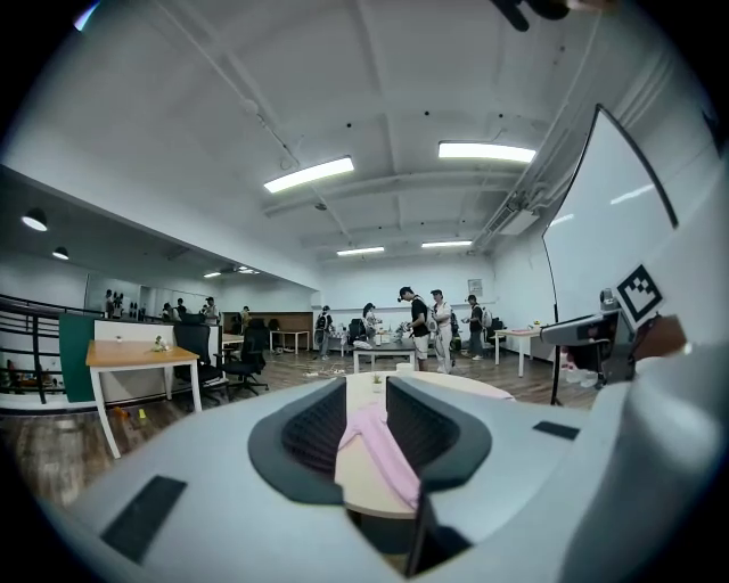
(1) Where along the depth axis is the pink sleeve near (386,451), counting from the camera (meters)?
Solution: 0.36 metres
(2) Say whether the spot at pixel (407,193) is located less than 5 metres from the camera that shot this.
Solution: Yep
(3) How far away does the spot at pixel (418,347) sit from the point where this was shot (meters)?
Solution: 2.57 metres
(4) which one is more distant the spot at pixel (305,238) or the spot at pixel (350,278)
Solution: The spot at pixel (350,278)
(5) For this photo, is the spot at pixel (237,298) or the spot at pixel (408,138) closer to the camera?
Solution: The spot at pixel (408,138)
